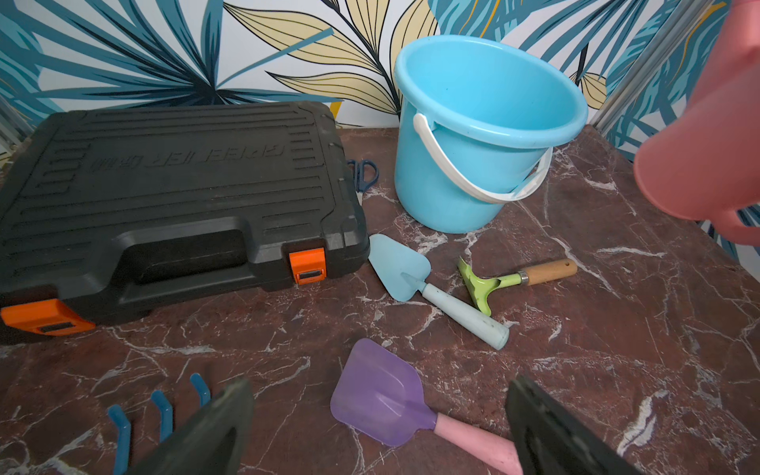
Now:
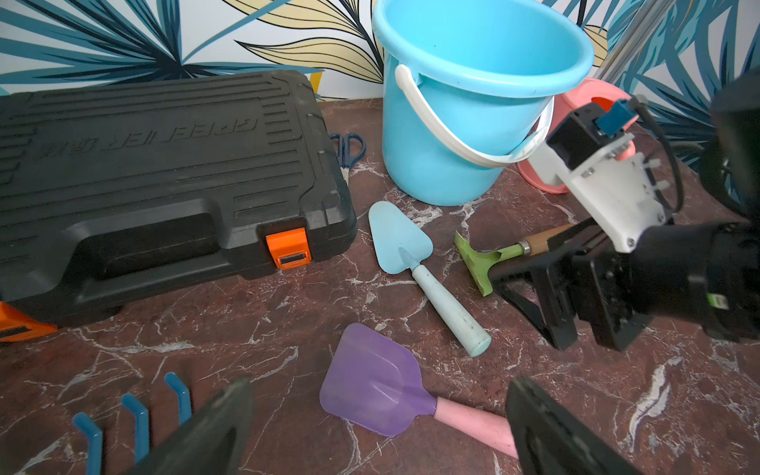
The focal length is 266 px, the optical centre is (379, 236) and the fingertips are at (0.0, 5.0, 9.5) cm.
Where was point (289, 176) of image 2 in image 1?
[312, 200]
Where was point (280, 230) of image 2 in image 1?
[302, 248]
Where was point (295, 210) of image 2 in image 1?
[316, 231]
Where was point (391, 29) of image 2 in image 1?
[411, 81]
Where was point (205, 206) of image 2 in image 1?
[236, 223]
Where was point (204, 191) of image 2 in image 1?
[236, 210]
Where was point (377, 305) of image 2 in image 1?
[384, 323]
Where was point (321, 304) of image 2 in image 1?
[332, 319]
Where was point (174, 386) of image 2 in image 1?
[197, 386]
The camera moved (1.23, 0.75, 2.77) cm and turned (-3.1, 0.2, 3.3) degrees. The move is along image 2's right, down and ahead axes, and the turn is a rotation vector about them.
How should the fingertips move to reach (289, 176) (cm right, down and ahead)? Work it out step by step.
In image 1: (312, 200)
Lens distortion: small
Corrected for the turn = (312, 200) rotated by (3.1, -0.2, -3.3) degrees = (308, 189)
Disparity in x = 308 - 289 = 19 px
Pixels from centre = 308 - 379 = -71 px
Depth = (focal length * move right - pixels from centre * move ahead) / disparity = (266 * 1.23 - (-71) * 2.77) / 19 = (327.18 - (-196.67)) / 19 = 523.85 / 19 = 27.6 cm
Right of the camera ~ -9.3 cm
Down from the camera ~ -5.8 cm
From the fingertips = (right, down, depth) - fingertips = (-9.3, -5.8, 27.6) - (0.0, 5.0, 9.5) = (-9.3, -10.8, 18.1) cm
Is that point where the fingertips would close? no
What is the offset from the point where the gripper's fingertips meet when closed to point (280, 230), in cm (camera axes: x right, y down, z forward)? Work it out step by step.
In image 1: (302, 248)
Lens distortion: small
Corrected for the turn = (302, 248) rotated by (3.1, -0.2, -3.3) degrees = (302, 238)
Disparity in x = 302 - 280 = 22 px
Pixels from centre = 302 - 379 = -77 px
Depth = (focal length * move right - pixels from centre * move ahead) / disparity = (266 * 1.23 - (-77) * 2.77) / 22 = (327.18 - (-213.29)) / 22 = 540.47 / 22 = 24.6 cm
Right of the camera = (x - centre x) * depth / focal length = (280 - 379) * 24.6 / 266 = -9.2 cm
Down from the camera = (y - centre y) * depth / focal length = (230 - 236) * 24.6 / 266 = -0.6 cm
From the fingertips = (right, down, depth) - fingertips = (-9.2, -0.6, 24.6) - (0.0, 5.0, 9.5) = (-9.2, -5.6, 15.1) cm
Is that point where the fingertips would close? no
